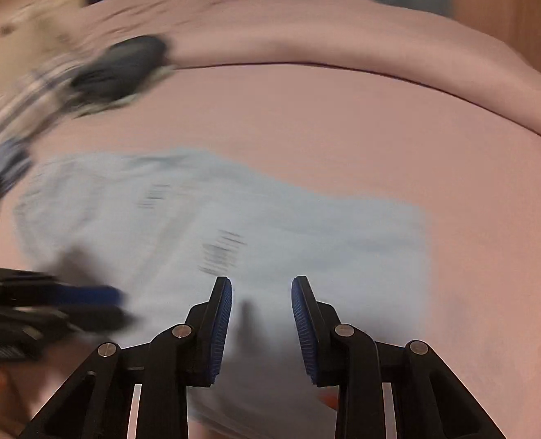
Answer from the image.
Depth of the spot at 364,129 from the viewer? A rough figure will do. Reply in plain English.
From the lens, the spot at 364,129 is about 279 millimeters away.
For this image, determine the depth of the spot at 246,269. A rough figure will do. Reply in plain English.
The distance between the lens and the spot at 246,269 is 168 millimeters.
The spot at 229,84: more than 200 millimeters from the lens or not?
yes
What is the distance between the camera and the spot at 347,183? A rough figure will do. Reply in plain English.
The spot at 347,183 appears at a camera distance of 226 millimeters.
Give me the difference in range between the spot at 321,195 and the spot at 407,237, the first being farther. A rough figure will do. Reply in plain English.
Depth-wise, the spot at 321,195 exceeds the spot at 407,237 by 41 millimeters.
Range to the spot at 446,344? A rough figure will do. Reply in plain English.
Along the camera's viewing axis, the spot at 446,344 is 125 millimeters out.
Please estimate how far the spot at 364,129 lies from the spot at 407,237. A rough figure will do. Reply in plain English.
A straight line from the spot at 364,129 to the spot at 407,237 would be 161 millimeters long.
